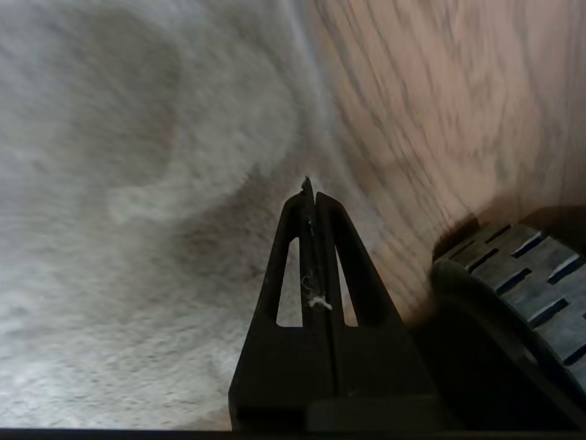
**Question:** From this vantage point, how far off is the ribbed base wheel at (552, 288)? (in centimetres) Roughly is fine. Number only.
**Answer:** 22

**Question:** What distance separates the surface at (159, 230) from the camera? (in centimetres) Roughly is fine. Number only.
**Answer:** 17

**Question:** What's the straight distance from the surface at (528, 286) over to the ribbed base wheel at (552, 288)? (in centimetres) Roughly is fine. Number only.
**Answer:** 1

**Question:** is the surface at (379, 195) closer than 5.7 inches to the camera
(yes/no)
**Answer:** No

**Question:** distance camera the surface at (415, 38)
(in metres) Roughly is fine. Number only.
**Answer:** 0.19

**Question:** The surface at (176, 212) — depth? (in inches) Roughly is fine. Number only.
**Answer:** 7

